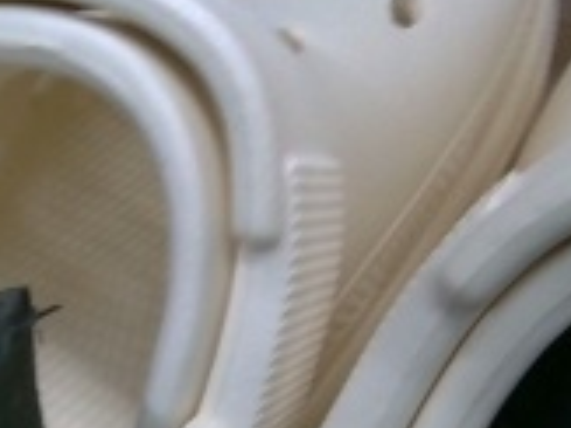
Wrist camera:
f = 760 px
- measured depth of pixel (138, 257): 18.5 cm.
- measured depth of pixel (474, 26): 13.2 cm.
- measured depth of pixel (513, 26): 14.0 cm.
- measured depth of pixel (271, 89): 7.8 cm.
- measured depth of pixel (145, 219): 19.1 cm.
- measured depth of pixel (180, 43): 7.9 cm.
